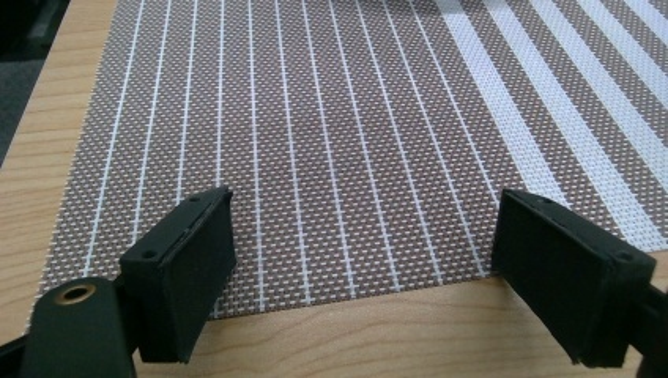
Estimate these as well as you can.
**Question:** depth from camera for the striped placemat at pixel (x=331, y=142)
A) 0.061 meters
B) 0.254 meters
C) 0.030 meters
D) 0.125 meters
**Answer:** D

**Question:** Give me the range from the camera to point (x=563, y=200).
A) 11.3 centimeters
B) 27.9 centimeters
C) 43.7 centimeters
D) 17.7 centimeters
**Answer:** A

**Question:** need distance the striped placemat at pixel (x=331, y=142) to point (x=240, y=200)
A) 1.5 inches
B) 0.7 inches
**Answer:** A

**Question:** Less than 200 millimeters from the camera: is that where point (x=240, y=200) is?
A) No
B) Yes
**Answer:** B

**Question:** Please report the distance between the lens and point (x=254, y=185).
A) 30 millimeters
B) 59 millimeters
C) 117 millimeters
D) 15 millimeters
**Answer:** C

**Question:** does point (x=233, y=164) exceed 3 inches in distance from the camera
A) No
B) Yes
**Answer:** B

